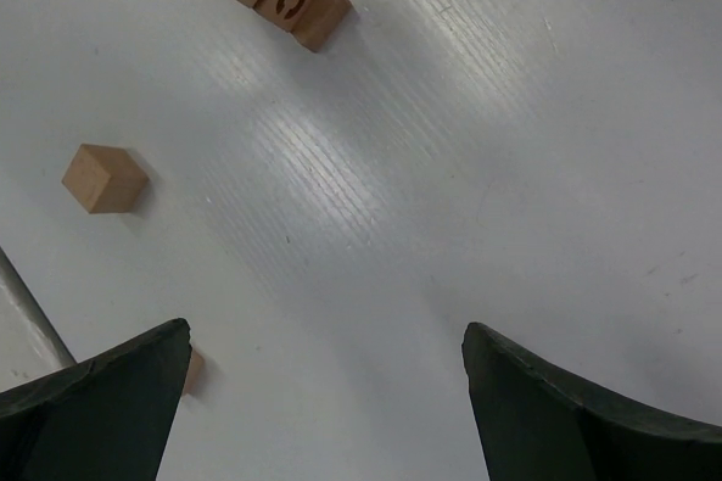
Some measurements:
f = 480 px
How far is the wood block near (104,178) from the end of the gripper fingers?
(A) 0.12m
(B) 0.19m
B
